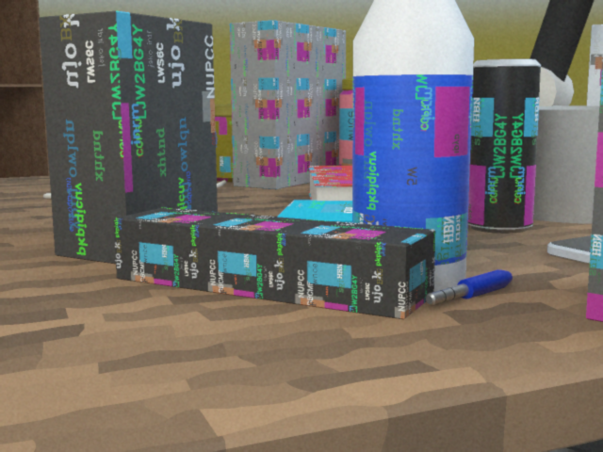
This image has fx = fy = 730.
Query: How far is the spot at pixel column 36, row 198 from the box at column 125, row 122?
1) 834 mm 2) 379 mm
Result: 2
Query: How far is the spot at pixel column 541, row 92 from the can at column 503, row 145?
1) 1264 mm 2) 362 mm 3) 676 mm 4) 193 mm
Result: 2
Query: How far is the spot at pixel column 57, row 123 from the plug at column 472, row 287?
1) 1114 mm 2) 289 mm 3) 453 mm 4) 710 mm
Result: 2
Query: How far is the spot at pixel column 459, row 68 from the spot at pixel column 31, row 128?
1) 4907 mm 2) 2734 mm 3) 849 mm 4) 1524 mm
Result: 4
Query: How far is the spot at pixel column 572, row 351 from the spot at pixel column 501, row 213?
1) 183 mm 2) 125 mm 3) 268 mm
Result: 3
